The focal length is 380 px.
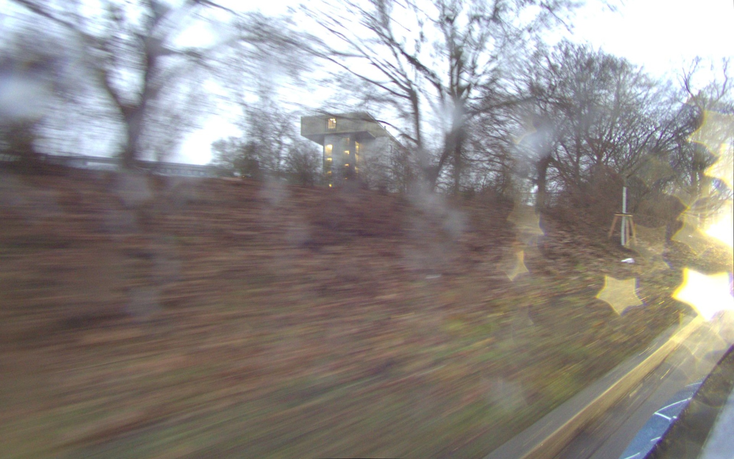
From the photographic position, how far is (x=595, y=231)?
47.4 feet

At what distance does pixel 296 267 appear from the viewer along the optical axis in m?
5.51

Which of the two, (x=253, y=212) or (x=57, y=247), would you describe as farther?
(x=253, y=212)

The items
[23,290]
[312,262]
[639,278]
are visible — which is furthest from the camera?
[639,278]

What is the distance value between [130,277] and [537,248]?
9521 mm

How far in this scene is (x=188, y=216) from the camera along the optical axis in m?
5.97

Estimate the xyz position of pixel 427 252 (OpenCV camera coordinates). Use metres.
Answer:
(1.29, 0.52, 7.55)

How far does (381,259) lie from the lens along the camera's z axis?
22.7ft

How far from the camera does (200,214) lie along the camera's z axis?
619 cm

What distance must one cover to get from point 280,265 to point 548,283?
5.25 metres

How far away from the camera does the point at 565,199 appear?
15.6 meters

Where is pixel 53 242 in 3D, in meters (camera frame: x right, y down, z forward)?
(-3.71, 0.20, 4.56)

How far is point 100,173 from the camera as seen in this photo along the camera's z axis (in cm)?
644

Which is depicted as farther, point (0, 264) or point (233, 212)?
point (233, 212)

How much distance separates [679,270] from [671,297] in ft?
16.4

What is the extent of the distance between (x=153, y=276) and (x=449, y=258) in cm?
519

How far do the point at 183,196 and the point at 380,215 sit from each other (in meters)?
3.72

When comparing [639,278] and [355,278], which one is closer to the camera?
[355,278]

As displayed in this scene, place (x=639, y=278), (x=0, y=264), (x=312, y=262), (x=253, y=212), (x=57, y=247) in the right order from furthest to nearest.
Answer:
(x=639, y=278), (x=253, y=212), (x=312, y=262), (x=57, y=247), (x=0, y=264)

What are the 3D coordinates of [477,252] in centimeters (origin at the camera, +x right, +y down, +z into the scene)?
(262, 60, 860)

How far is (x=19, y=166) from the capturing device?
5.79m

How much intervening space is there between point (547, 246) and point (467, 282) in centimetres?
482

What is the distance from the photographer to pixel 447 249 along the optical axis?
8242mm
